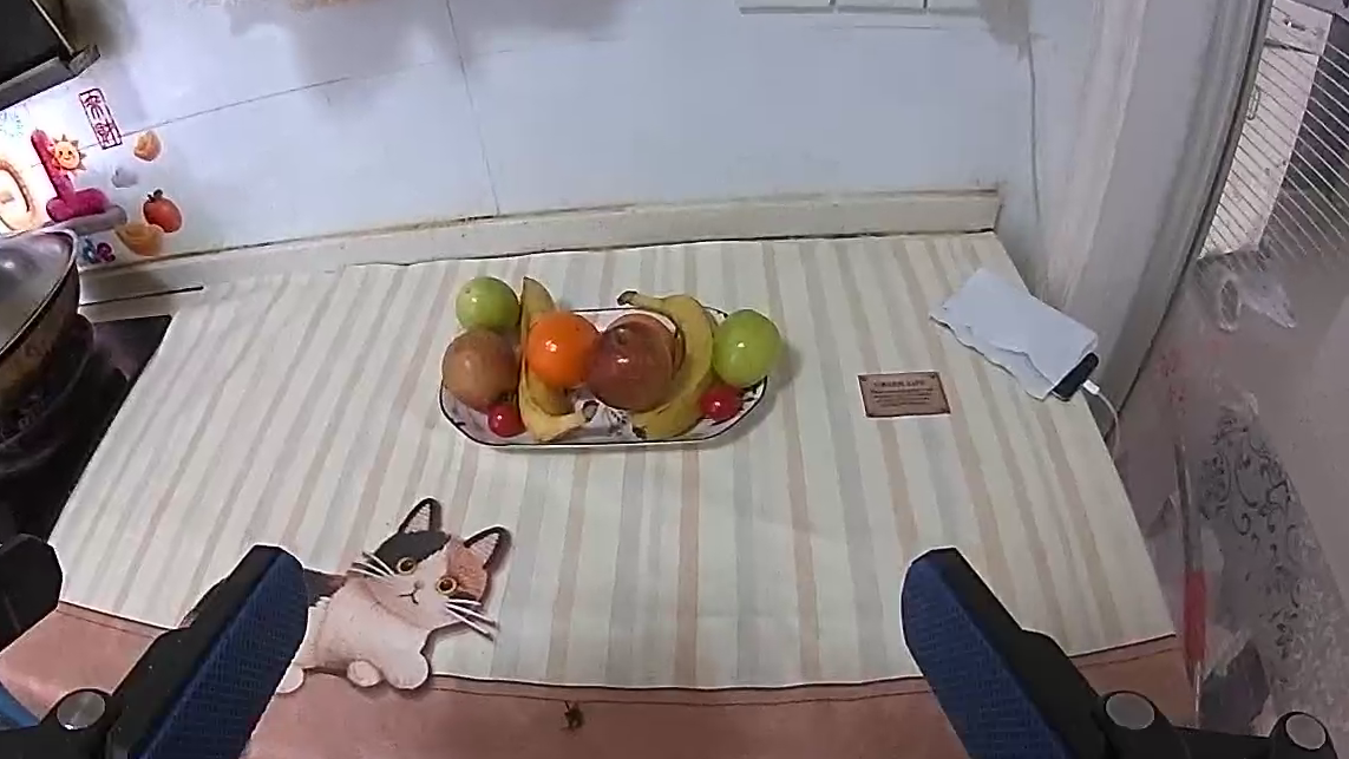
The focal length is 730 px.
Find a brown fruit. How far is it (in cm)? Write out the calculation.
Position in the image: (478, 361)
Edge pixels: (479, 329), (479, 409)
Size in the image = 409 − 329 = 80 px
Actual size ≈ 6.5 cm
Depth = focal length × actual size ÷ size in the image = 730 × 6.5 ÷ 80 = 59.3 cm
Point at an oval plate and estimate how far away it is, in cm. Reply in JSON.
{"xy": [609, 431], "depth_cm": 58.6}
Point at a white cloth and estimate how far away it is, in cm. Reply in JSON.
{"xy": [990, 314], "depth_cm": 61.7}
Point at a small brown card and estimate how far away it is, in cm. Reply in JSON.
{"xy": [911, 393], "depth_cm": 58.6}
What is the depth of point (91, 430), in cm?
68.8
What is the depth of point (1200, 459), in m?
0.517
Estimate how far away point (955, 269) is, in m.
0.694
